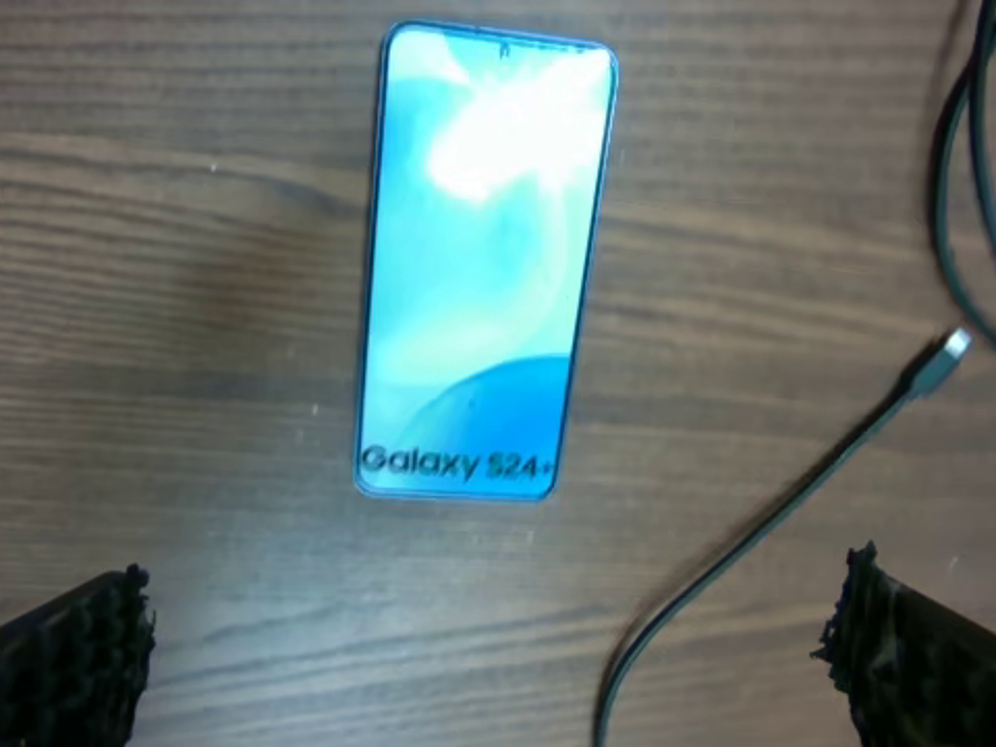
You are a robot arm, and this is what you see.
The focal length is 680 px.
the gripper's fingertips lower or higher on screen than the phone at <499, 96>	lower
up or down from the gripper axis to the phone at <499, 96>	up
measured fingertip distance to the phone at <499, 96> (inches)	6.7
